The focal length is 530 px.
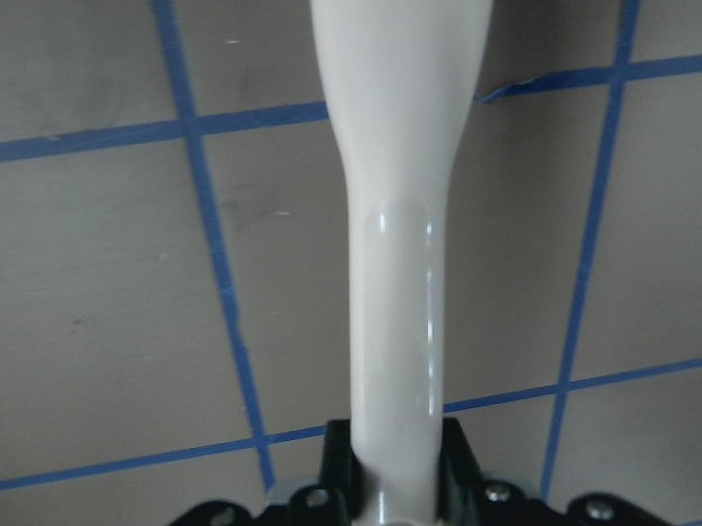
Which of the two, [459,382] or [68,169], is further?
[459,382]

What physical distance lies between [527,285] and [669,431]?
0.236 metres

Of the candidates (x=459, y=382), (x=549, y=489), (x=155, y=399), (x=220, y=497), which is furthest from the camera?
(x=549, y=489)

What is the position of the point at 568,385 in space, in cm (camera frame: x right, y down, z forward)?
(17.2, 9.7, 41.4)

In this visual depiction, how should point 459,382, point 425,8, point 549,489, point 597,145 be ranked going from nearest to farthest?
point 425,8 → point 597,145 → point 459,382 → point 549,489

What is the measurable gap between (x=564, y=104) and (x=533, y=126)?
0.020m

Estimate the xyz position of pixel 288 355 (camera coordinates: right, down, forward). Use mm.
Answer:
(-43, 63, 360)

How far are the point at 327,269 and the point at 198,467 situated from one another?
19.7cm

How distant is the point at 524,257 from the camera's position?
0.346 meters

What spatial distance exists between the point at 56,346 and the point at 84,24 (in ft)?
0.638

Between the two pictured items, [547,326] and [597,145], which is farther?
[547,326]

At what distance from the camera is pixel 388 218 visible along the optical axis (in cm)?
13.0

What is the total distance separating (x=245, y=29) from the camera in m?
0.255

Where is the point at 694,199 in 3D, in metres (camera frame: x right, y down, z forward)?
(0.224, -0.041, 0.341)

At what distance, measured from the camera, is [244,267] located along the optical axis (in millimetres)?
320

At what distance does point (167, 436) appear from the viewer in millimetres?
381

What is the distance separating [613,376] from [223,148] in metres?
0.342

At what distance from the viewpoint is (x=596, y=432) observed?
1.473 ft

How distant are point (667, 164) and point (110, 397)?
39.1 centimetres

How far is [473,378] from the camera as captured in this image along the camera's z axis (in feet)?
1.298

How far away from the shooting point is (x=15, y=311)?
1.027ft

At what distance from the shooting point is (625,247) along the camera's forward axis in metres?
0.353

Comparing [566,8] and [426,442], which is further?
[566,8]
